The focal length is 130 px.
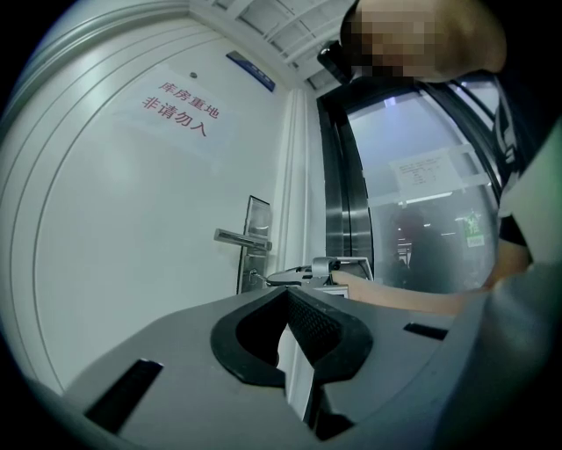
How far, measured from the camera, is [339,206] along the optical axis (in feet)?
1.96

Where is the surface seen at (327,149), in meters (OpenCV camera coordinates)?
(0.279, -0.464, 0.737)

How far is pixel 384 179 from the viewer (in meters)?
0.57

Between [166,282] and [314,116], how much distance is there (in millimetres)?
1170

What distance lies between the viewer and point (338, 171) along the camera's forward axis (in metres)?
0.66

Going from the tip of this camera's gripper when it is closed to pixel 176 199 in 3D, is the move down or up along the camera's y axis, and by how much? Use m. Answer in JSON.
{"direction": "up", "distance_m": 0.100}

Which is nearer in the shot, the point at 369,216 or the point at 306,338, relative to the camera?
the point at 306,338

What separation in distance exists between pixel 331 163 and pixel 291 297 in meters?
0.77

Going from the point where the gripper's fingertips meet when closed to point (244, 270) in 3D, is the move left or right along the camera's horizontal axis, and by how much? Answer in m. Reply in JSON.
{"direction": "left", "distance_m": 0.096}

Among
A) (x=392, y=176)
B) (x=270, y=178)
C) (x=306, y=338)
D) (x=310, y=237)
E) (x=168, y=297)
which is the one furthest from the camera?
(x=392, y=176)

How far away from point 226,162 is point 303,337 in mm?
361

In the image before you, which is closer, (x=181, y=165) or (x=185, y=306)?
(x=185, y=306)

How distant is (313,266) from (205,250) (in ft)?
0.69

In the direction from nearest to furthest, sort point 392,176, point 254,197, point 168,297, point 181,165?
1. point 168,297
2. point 181,165
3. point 254,197
4. point 392,176

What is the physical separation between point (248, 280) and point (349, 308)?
272 millimetres

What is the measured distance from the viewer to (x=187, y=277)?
8.22 inches

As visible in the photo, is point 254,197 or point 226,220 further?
point 254,197

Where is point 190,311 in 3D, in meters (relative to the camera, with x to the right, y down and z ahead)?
(-0.054, 0.052, 0.061)

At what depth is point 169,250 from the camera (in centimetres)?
19.4

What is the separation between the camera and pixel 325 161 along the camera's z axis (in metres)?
0.72

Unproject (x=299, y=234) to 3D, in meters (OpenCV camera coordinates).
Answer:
(0.054, 0.030, 0.401)

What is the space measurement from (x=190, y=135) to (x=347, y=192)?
73.2 centimetres

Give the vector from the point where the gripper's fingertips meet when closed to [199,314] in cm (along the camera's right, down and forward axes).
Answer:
(-5.5, -0.2, -5.0)

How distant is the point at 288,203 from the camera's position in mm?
403

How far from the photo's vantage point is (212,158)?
27.4cm

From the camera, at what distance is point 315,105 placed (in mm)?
907

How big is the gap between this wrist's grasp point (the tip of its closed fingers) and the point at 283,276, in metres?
0.15
